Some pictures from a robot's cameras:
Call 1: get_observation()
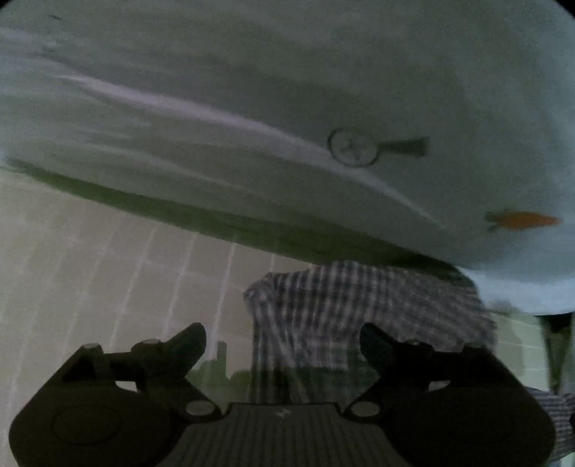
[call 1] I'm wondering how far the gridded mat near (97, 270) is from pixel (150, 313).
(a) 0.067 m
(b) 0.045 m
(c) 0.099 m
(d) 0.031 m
a
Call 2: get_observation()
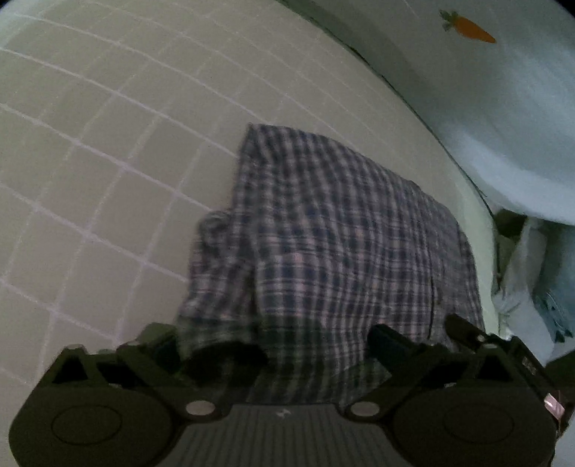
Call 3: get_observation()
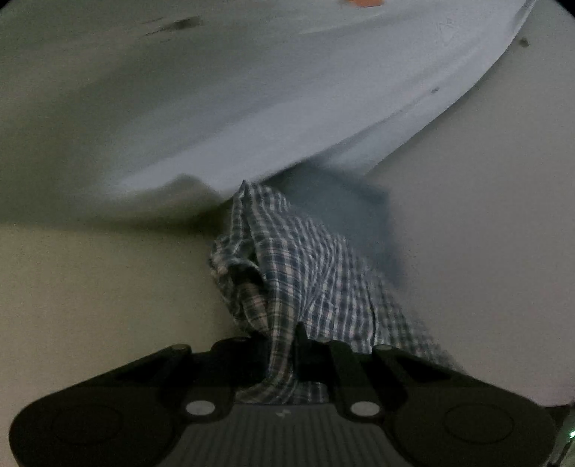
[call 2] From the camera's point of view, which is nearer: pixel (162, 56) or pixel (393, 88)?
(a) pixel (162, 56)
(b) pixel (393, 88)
a
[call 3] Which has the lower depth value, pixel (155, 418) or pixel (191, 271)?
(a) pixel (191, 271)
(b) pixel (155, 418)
b
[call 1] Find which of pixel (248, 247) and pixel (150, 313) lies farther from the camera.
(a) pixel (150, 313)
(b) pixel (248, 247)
b
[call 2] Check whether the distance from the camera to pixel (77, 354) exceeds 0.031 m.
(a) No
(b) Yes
b
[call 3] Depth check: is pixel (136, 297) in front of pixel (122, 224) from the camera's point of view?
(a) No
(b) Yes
b
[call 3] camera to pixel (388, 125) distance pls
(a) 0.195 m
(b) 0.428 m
b
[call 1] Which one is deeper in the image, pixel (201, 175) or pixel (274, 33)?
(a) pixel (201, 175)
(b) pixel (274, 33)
a
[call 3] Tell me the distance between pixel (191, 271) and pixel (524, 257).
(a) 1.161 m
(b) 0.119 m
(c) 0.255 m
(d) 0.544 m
d
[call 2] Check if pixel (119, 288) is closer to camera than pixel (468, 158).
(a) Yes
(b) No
a
